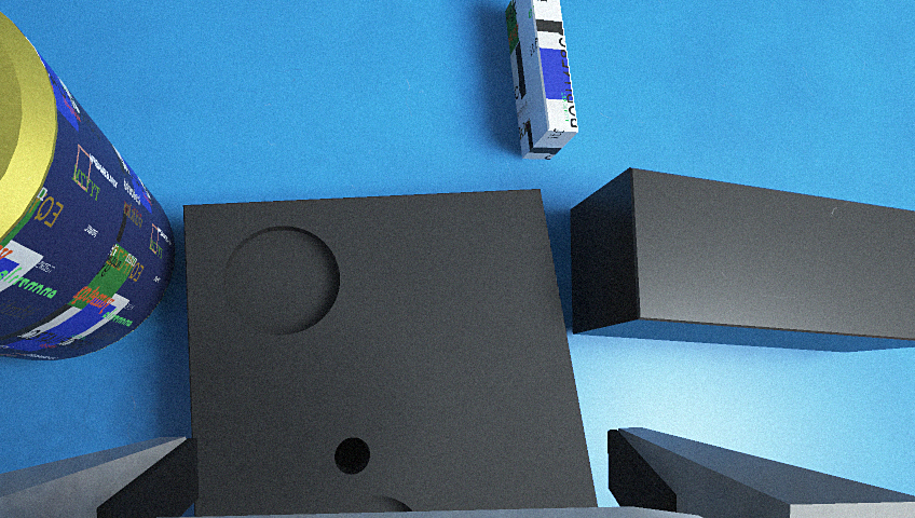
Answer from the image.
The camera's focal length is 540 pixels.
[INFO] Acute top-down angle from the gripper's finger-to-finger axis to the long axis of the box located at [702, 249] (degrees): 3
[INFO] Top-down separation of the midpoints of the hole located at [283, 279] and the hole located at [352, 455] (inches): 2.6
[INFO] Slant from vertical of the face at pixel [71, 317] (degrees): 0
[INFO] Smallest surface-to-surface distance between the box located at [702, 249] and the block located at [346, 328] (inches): 0.6
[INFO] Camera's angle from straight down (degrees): 20
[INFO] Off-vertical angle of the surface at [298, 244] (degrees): 90
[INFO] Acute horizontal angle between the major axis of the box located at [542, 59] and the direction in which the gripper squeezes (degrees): 86
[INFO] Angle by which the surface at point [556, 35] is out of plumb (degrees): 90
